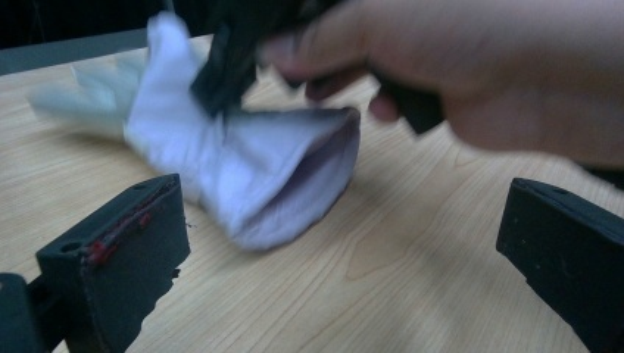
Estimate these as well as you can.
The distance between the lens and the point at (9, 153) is 239 millimetres.
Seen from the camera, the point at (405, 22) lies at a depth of 107 millimetres.
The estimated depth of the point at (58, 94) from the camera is 245 millimetres.
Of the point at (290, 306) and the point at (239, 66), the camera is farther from the point at (239, 66).
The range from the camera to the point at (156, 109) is 211 millimetres.
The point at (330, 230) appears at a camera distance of 179 millimetres.
